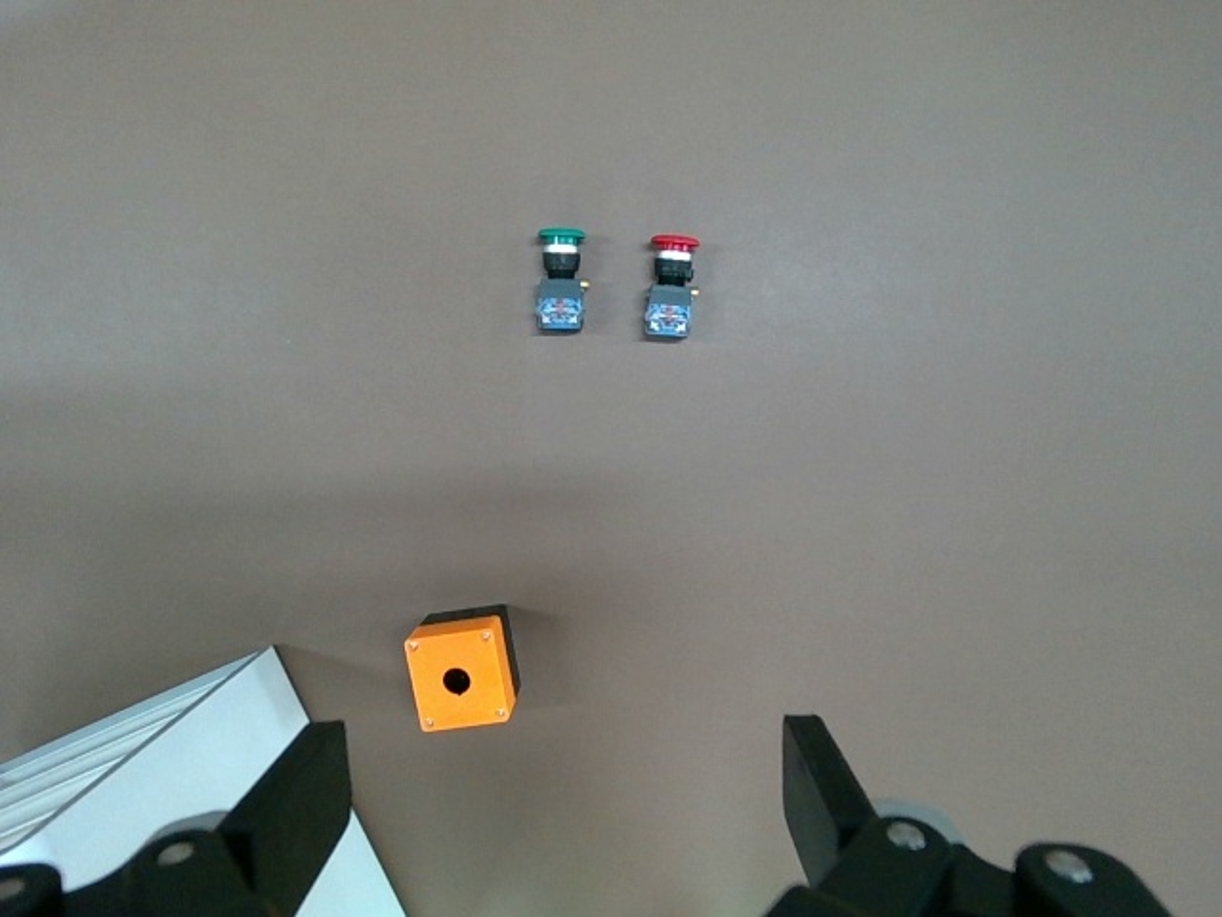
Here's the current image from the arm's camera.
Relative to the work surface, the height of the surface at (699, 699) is 0.0cm.
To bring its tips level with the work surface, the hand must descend 46.1cm.
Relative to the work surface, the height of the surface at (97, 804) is 23.8cm.
